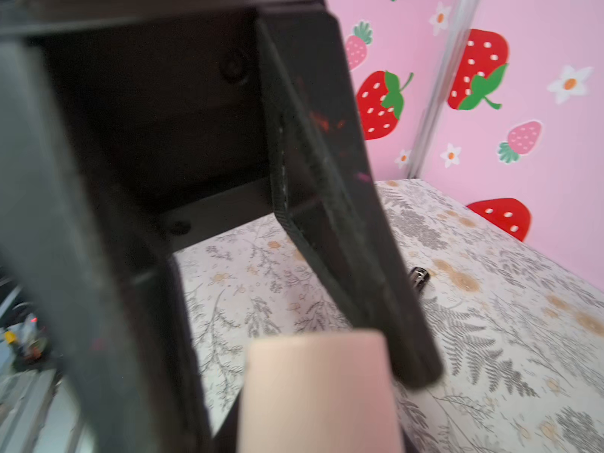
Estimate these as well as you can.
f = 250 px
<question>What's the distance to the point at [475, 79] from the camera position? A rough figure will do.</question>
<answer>The point at [475, 79] lies at roughly 62 centimeters from the camera.</answer>
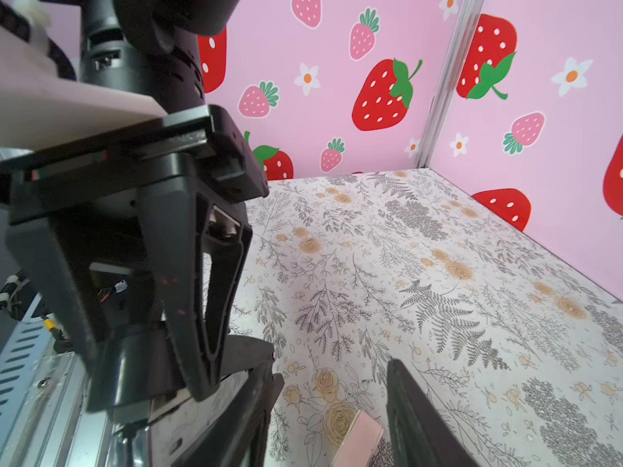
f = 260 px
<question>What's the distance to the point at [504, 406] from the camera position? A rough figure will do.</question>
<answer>The point at [504, 406] lies at roughly 28 centimeters from the camera.</answer>
